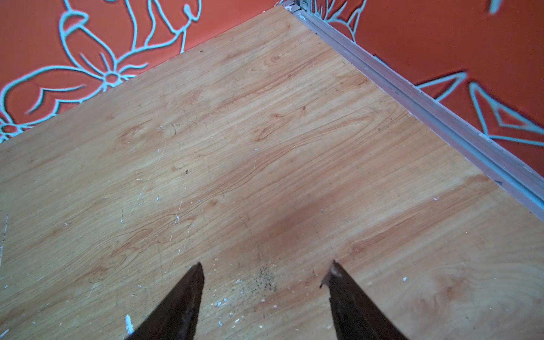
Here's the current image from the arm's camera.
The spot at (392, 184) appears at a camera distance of 7.8 in.
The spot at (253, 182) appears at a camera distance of 9.1 in.
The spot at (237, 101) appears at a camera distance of 11.9 in.
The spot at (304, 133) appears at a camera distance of 9.8 in.
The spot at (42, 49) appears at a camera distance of 13.4 in.
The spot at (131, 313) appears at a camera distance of 7.6 in.
